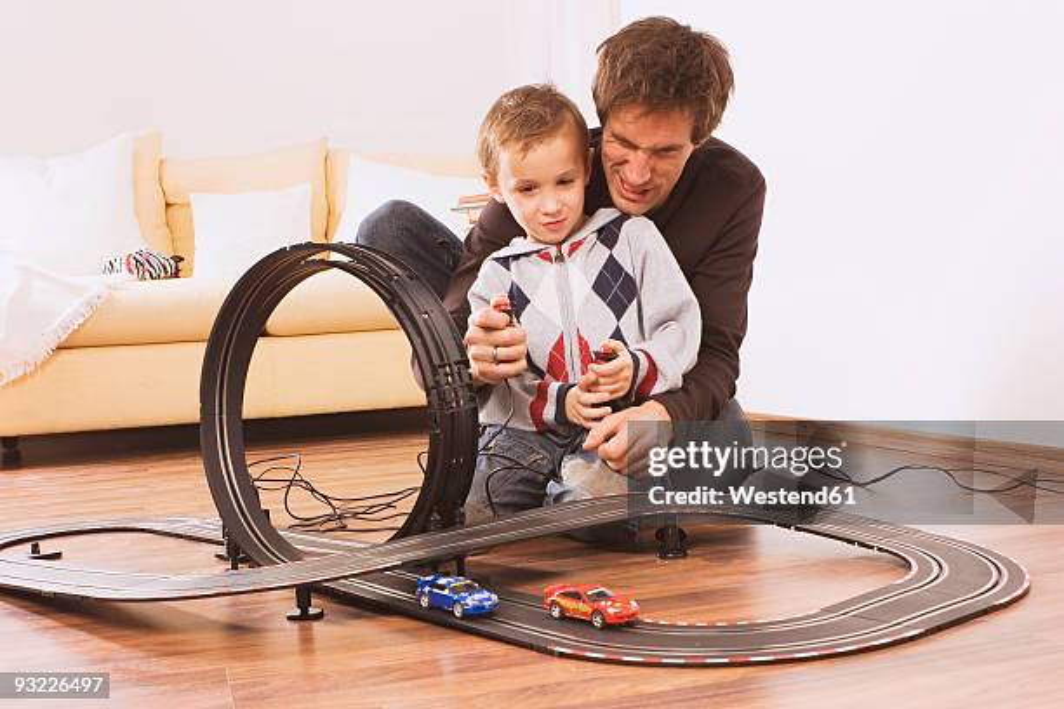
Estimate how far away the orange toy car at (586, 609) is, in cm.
164.2
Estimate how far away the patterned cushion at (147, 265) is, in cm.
424.2
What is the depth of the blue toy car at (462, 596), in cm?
172.2
